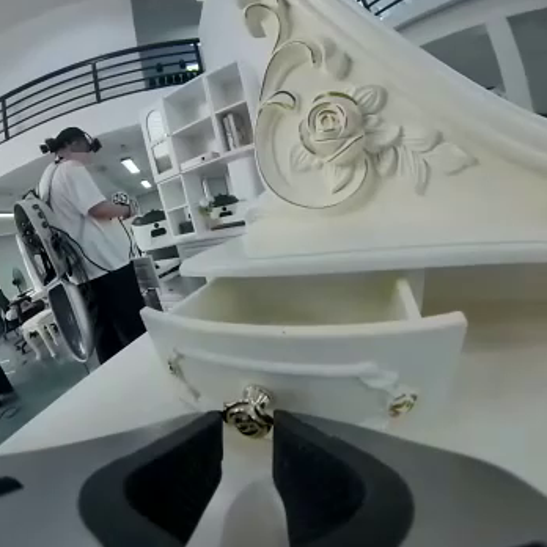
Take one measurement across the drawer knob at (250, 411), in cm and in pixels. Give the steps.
Actual size ≈ 2.0 cm
Endpoints: (239, 431), (264, 390)
Size in the image = √((264 − 239)² + (431 − 390)²) = 48 px
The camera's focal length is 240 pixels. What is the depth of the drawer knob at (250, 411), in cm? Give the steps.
Distance = focal length × actual size / size in the image = 240 × 2.0 / 48 = 10.0 cm
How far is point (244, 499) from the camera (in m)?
0.095
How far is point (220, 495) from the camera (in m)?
0.098
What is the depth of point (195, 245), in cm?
156.3
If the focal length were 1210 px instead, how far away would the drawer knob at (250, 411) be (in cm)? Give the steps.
Distance = focal length × actual size / size in the image = 1210 × 2.0 / 48 = 50.4 cm
